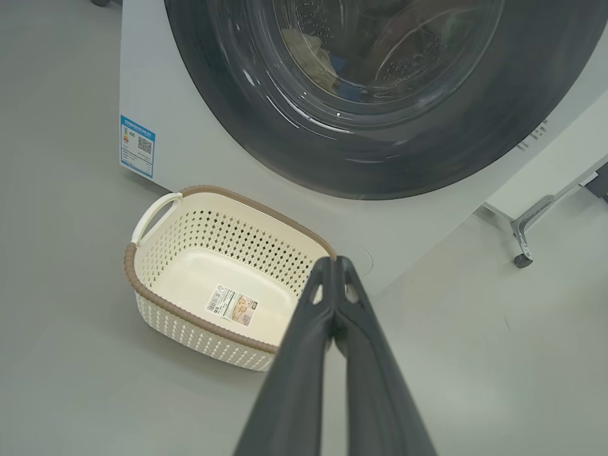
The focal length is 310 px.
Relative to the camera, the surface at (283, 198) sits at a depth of 56.8 cm.
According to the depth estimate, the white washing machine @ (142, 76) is 49.3 cm from the camera.
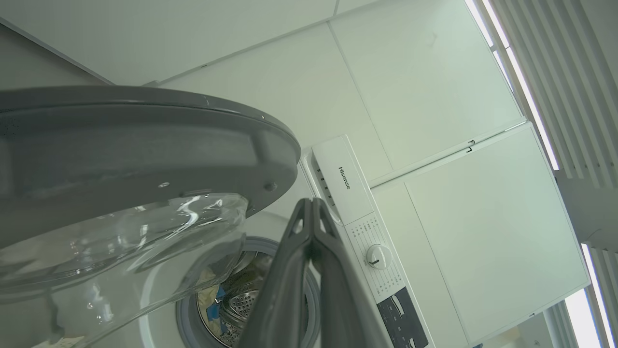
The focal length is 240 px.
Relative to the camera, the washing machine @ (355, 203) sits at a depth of 48.4 cm.
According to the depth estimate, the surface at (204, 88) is 101.5 cm from the camera.
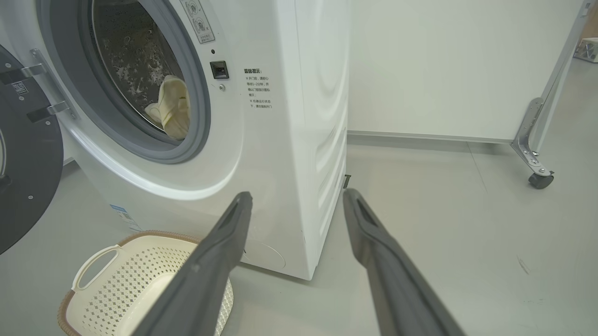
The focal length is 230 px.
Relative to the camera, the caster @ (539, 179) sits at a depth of 70.0 cm.
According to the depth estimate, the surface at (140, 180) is 52.1 cm from the camera.
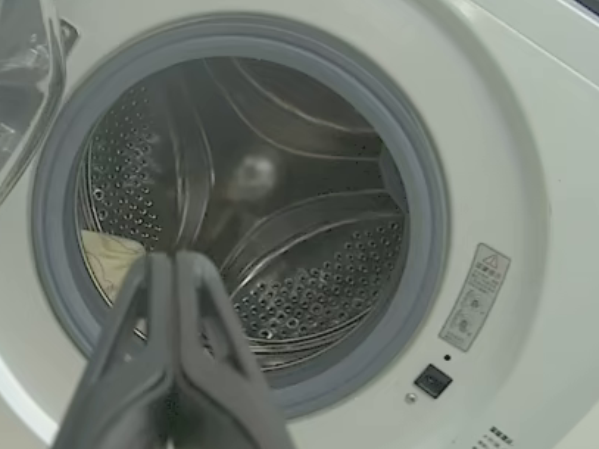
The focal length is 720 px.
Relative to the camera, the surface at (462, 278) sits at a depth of 59.1 cm.
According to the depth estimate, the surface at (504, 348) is 59.4 cm from the camera.
